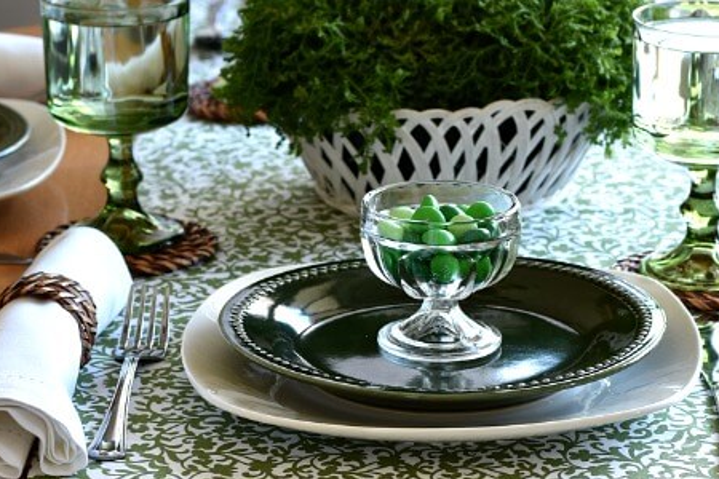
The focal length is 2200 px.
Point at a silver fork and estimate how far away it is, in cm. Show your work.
Location: (131, 353)
Edges: (103, 460), (158, 285)
Apparent size = sqrt((158 - 103)^2 + (460 - 285)^2) = 183 px
Actual size: about 10.3 cm
Depth = focal length * actual size / apparent size = 2200 * 10.3 / 183 = 123.8 cm
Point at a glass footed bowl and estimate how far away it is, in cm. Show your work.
Location: (440, 262)
Edges: (438, 363), (441, 181)
Apparent size = sqrt((441 - 438)^2 + (363 - 181)^2) = 182 px
Actual size: about 9.6 cm
Depth = focal length * actual size / apparent size = 2200 * 9.6 / 182 = 116.0 cm
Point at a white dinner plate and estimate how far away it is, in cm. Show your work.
Location: (432, 427)
Edges: (192, 383), (691, 383)
Apparent size = 691 - 192 = 499 px
Actual size: about 25.6 cm
Depth = focal length * actual size / apparent size = 2200 * 25.6 / 499 = 112.9 cm
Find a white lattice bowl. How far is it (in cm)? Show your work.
Location: (459, 150)
Edges: (305, 166), (587, 138)
Apparent size = sqrt((587 - 305)^2 + (166 - 138)^2) = 283 px
Actual size: about 17.9 cm
Depth = focal length * actual size / apparent size = 2200 * 17.9 / 283 = 139.2 cm
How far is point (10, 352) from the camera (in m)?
1.133
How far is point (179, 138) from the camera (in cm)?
163.9
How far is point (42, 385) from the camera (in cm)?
110.2
